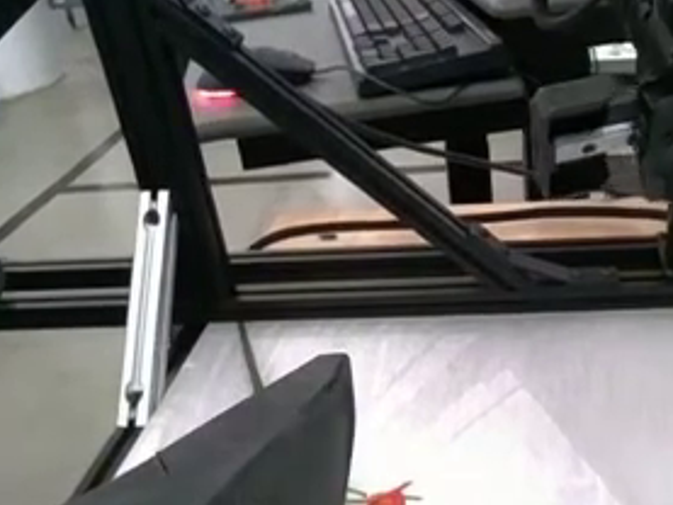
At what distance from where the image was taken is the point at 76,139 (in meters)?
3.697

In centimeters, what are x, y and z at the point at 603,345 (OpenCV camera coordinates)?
(17.7, 6.2, 49.7)

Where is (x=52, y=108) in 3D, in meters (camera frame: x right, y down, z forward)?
(-1.360, -0.712, 4.205)

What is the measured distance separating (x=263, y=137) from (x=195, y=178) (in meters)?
0.265

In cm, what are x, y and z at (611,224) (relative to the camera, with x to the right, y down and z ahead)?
(22.2, -2.3, 60.7)

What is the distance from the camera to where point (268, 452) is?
79 mm

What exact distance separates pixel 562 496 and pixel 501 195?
0.455 m

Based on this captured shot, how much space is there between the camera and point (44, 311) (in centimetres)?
63.9

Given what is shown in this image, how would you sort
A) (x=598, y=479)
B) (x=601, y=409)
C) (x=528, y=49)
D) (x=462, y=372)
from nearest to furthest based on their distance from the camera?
(x=598, y=479) → (x=601, y=409) → (x=462, y=372) → (x=528, y=49)

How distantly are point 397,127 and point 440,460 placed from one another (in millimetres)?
426

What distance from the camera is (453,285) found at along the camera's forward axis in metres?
0.566

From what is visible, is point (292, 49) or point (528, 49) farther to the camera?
point (292, 49)

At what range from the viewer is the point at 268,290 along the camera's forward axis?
0.603 meters

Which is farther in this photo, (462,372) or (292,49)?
(292,49)

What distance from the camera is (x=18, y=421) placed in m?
1.951

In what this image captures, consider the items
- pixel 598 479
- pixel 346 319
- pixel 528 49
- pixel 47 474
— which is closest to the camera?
pixel 598 479

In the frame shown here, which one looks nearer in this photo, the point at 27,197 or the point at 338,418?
the point at 338,418

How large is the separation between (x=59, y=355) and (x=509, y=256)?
1.852 metres

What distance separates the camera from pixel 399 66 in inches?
31.21

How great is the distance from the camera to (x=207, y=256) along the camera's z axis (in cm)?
57.4

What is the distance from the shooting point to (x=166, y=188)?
1.799 ft

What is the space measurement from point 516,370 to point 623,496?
4.88 inches

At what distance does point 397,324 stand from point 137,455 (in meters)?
0.187
